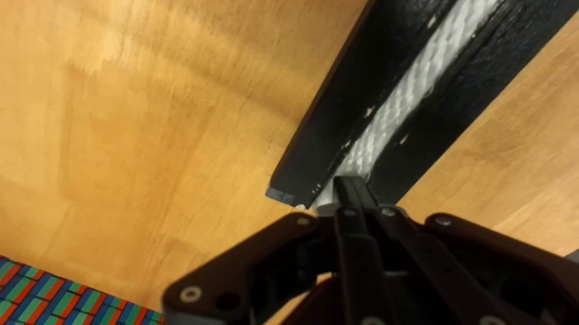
In this photo, of the surface at (216, 276) and the long black rail located at (348, 109), the more distant one is the long black rail located at (348, 109).
The surface at (245, 132) appears at a camera distance of 23.4 centimetres.
Measured from the camera, the surface at (25, 131) is 25.5 centimetres away.
In this image, the surface at (130, 200) is behind the surface at (259, 133) by roughly 5.5 centimetres.
Measured from the camera, the closer of the surface at (56, 123) and the surface at (324, 21) is the surface at (324, 21).
As the crow flies, the long black rail located at (348, 109) to the surface at (216, 276) is 9.6 centimetres.
